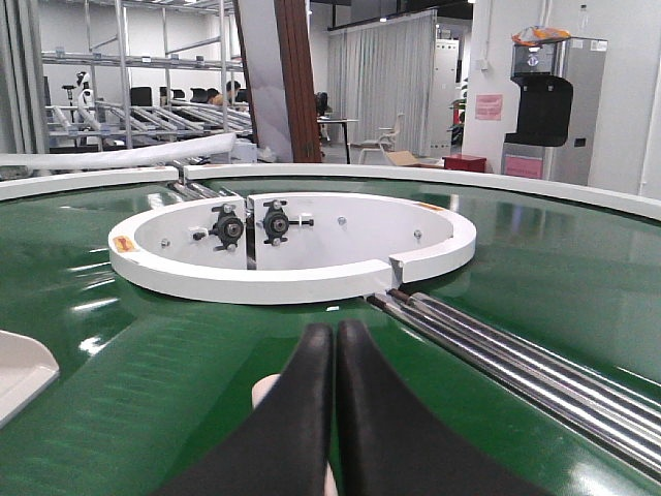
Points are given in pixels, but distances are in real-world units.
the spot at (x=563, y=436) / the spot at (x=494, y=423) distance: 5.3 centimetres
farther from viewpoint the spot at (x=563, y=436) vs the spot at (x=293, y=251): the spot at (x=293, y=251)
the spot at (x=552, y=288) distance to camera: 73.5 centimetres
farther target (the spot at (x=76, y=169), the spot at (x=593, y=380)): the spot at (x=76, y=169)
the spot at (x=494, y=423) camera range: 43.7 centimetres
